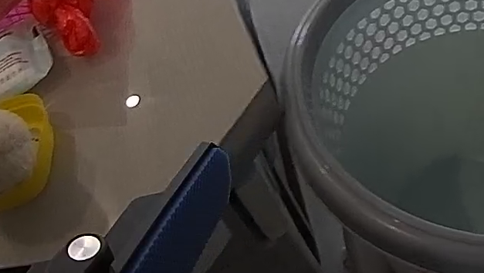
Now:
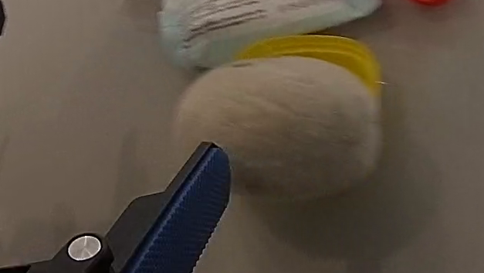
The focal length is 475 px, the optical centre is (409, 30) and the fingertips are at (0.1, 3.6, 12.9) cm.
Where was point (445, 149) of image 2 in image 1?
[95, 154]
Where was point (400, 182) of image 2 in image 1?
[69, 184]
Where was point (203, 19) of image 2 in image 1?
out of view
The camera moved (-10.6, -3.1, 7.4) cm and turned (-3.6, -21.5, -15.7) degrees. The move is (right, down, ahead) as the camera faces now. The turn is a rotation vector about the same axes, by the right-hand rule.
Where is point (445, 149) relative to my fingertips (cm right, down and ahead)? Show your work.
Same point in image 1: (95, 154)
Lens distortion: too large to triangulate
Estimated depth ≈ 18.3 cm
Right of the camera = (x - centre x) · depth / focal length = (445 - 409) · 18.3 / 475 = 1.4 cm
Down from the camera = (y - centre y) · depth / focal length = (149 - 30) · 18.3 / 475 = 4.6 cm
Offset = (right, down, depth) - fingertips = (1.4, 4.6, 18.3) - (0.1, 3.6, 12.9) = (1.3, 1.0, 5.4) cm
Would closing now pinch that exact spot? no
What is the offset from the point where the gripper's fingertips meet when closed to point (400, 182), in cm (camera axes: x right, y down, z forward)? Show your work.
Same point in image 1: (69, 184)
Lens distortion: too large to triangulate
Estimated depth ≈ 17.5 cm
Right of the camera ≈ -0.3 cm
Down from the camera ≈ 5.8 cm
Offset = (right, down, depth) - fingertips = (-0.3, 5.8, 17.5) - (0.1, 3.6, 12.9) = (-0.4, 2.2, 4.6) cm
Would closing now pinch that exact spot? no
